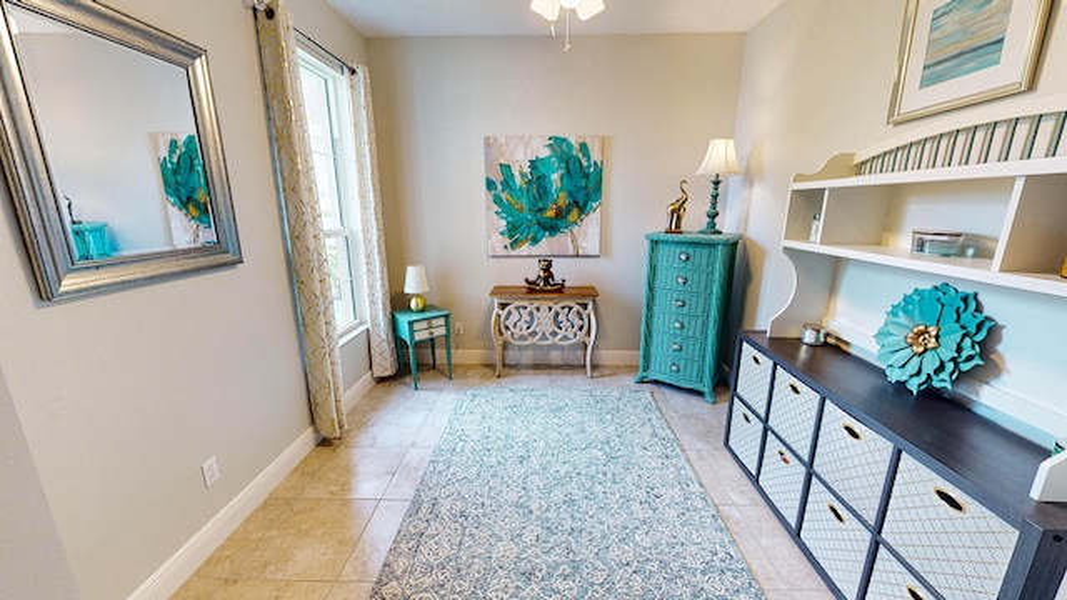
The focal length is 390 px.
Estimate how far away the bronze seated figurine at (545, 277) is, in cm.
317.2
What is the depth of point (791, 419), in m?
1.641
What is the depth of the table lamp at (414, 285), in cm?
306.3
